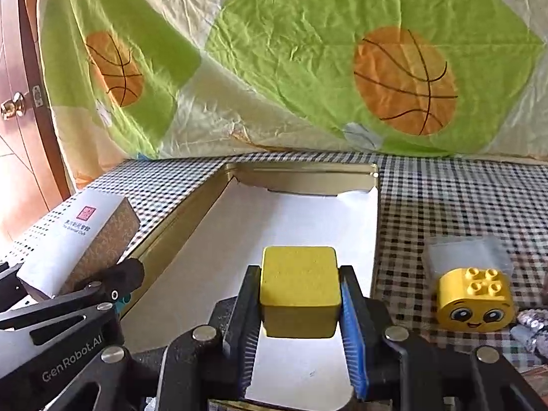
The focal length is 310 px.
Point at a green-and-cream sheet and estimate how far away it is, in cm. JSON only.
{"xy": [425, 2], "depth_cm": 33.5}
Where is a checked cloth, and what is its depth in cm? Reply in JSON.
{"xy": [481, 203], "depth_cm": 34.3}
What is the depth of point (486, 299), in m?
0.174
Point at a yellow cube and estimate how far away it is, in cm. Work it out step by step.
Position in the image: (300, 289)
Endpoints: (259, 292), (340, 292)
Span in pixels = 340 − 259 = 81 px
True span ≈ 2.8 cm
Depth = focal length × true span / span in pixels = 310 × 2.8 / 81 = 10.7 cm
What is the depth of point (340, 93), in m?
0.430
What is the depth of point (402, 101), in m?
0.411
